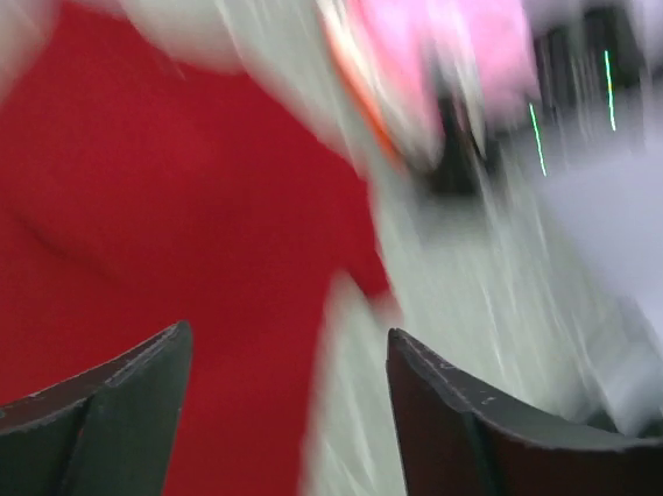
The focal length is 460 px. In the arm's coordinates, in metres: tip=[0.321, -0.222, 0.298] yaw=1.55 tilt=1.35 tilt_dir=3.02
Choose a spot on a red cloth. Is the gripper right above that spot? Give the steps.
Red cloth: pixel (133, 197)
Where the gripper would land: (164, 433)
Gap right in the image ~ -0.064 m
Gap up in the image ~ 0.218 m
Image right, in the arm's axes = (cos(yaw), sin(yaw)) = (cos(1.55), sin(1.55)) = (0.021, 1.000)
Image up, in the arm's axes = (-sin(yaw), cos(yaw)) = (-1.000, 0.021)
Move = gap right * image right + gap up * image up = -0.064 * (0.021, 1.000) + 0.218 * (-1.000, 0.021) = (-0.219, -0.059) m
Goal = tip + move = (0.321, -0.222) + (-0.219, -0.059) = (0.102, -0.281) m
Distance to move = sqrt((-0.219)**2 + (-0.059)**2) = 0.227 m
Lined up (within 0.02 m)? 0.227 >= 0.02, so no
